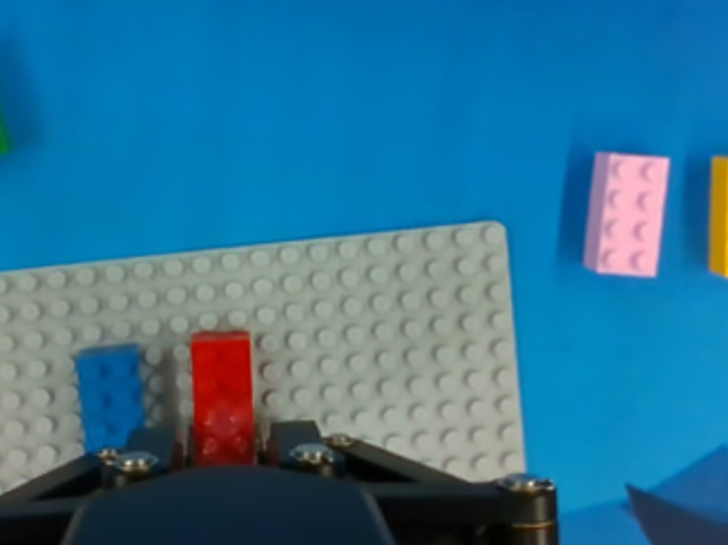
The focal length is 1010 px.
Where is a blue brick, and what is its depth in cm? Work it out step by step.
Position in the image: (108, 365)
Edge pixels: (81, 400), (141, 394)
Span in pixels = √((141 − 81)² + (400 − 394)²) = 60 px
Real span ≈ 1.6 cm
Depth = focal length × real span / span in pixels = 1010 × 1.6 / 60 = 26.9 cm
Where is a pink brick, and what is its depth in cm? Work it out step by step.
Position in the image: (630, 175)
Edge pixels: (619, 273), (632, 155)
Span in pixels = √((632 − 619)² + (273 − 155)²) = 119 px
Real span ≈ 3.2 cm
Depth = focal length × real span / span in pixels = 1010 × 3.2 / 119 = 27.2 cm
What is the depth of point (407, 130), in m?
0.276
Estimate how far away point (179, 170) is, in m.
0.276
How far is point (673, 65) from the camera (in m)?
0.277
